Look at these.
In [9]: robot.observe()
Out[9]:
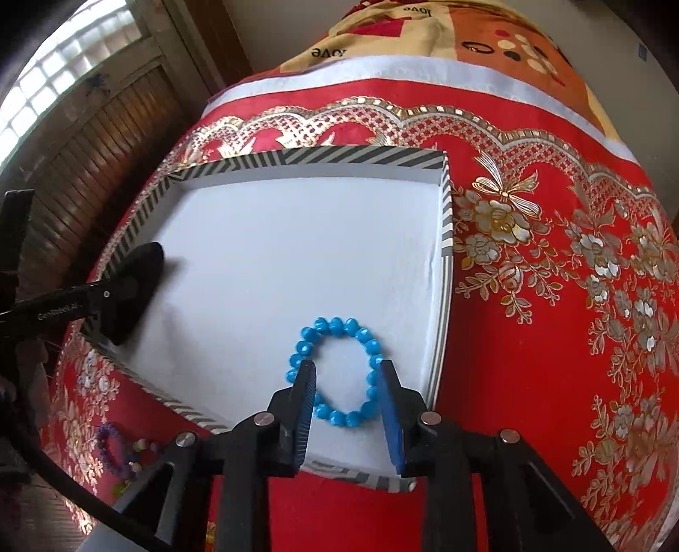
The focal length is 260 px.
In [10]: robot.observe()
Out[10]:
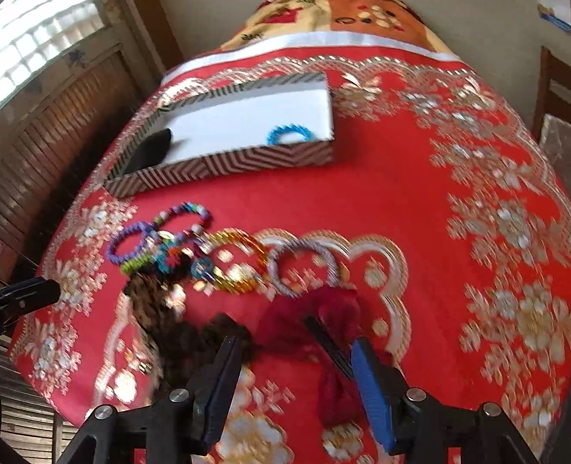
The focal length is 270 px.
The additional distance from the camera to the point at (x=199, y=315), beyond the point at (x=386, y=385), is 141 mm.
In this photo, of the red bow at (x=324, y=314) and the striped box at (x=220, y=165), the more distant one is the striped box.
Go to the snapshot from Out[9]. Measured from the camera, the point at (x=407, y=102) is 234 mm away.
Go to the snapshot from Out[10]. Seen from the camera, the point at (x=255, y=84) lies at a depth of 423 mm.
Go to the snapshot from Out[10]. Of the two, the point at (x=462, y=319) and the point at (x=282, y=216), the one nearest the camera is the point at (x=462, y=319).
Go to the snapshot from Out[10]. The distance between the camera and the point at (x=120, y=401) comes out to 176 mm.
